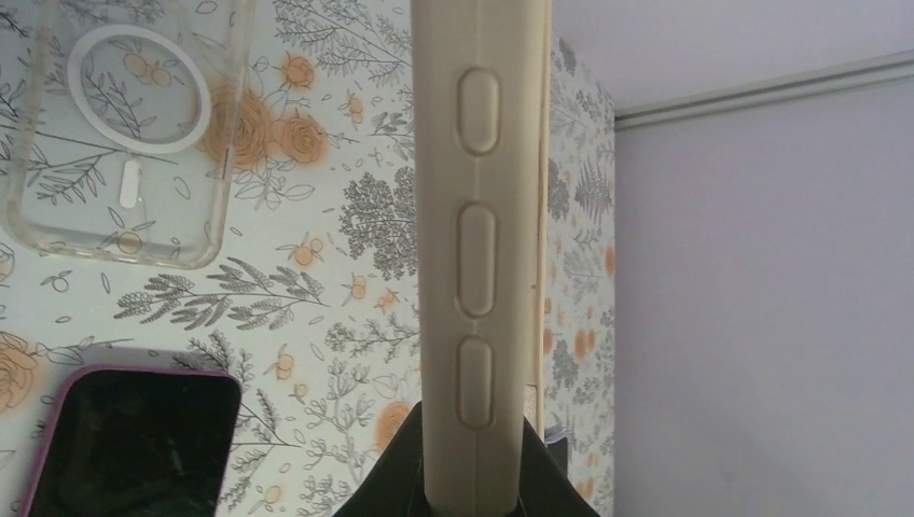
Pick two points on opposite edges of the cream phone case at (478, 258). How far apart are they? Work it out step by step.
True span ≈ 1.2 cm
Endpoints: (419, 258), (539, 258)
Apparent span = 539 - 419 = 120 px
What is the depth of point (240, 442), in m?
0.24
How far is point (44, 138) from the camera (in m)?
0.17
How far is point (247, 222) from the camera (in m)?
0.24
